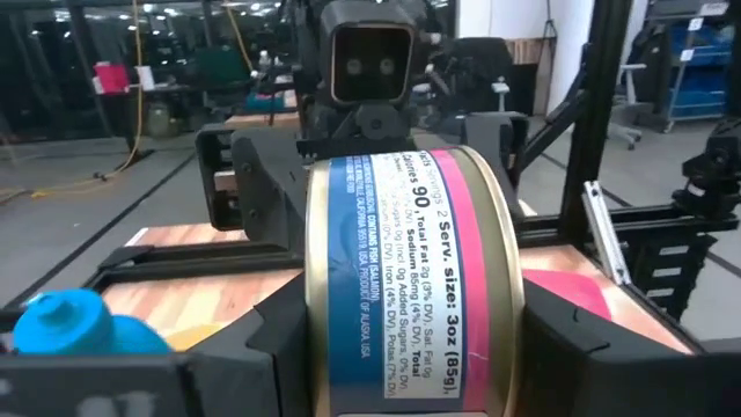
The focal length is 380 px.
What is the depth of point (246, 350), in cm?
5.8
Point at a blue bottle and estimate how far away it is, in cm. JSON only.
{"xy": [67, 324], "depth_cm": 22.8}
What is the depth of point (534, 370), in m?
0.07
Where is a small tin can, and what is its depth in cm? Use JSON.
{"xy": [415, 299], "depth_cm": 7.5}
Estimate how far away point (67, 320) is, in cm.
22.8
